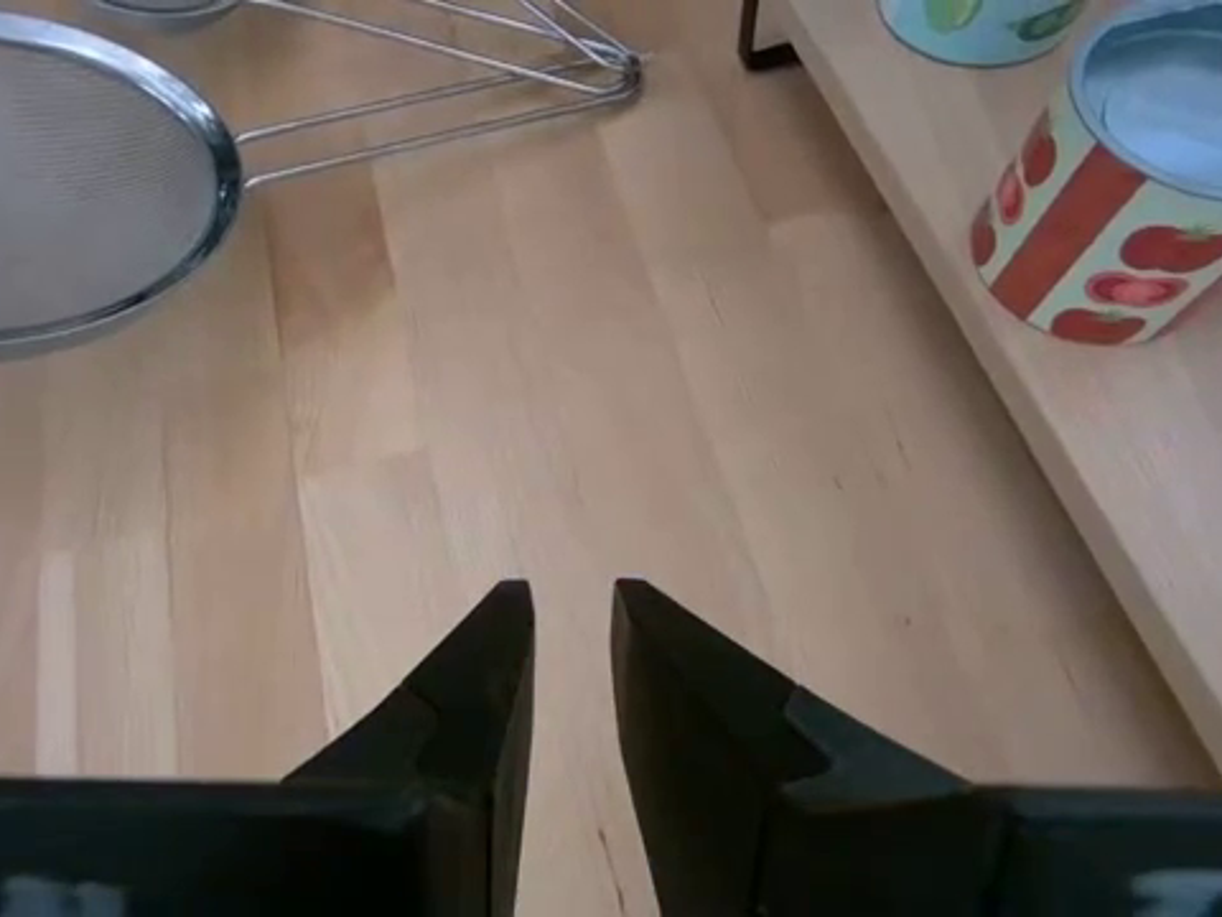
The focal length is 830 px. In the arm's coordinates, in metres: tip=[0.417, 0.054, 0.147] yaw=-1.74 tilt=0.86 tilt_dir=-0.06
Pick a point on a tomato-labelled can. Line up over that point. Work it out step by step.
Tomato-labelled can: at (1141, 199)
Spot straight below the gripper: (595, 776)
Gap right in the image: about 0.133 m
Gap up in the image: about 0.106 m
Image right, in the arm's axes = (cos(yaw), sin(yaw)) = (cos(-1.74), sin(-1.74)) = (-0.168, -0.986)
Image up, in the arm's axes = (-sin(yaw), cos(yaw)) = (0.986, -0.168)
Move = gap right * image right + gap up * image up = 0.133 * (-0.168, -0.986) + 0.106 * (0.986, -0.168) = (0.082, -0.149) m
Target = tip + move = (0.417, 0.054) + (0.082, -0.149) = (0.499, -0.095) m
Distance to move = sqrt(0.082^2 + (-0.149)^2) = 0.170 m
Lined up before the move (within 0.02 m)? 0.170 >= 0.02, so no
